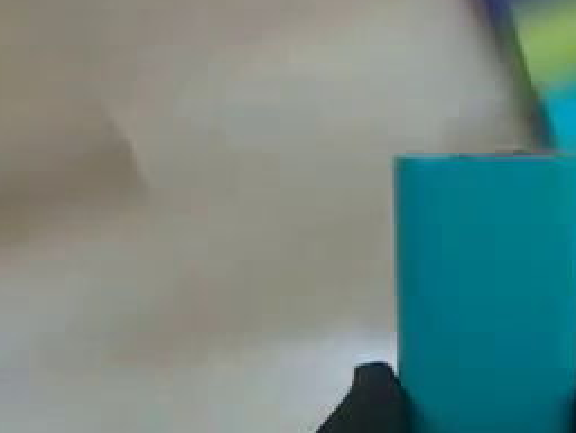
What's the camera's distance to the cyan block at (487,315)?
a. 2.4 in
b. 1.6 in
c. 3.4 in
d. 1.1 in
c

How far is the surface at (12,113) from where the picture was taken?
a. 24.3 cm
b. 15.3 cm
a

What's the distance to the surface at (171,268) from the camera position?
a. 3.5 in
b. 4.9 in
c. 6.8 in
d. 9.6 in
d

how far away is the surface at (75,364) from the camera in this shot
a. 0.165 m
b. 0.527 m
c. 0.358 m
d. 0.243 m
d

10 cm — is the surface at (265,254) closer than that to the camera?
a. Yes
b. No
b

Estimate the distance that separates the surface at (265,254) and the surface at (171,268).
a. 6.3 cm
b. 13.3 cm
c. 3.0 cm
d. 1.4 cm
c

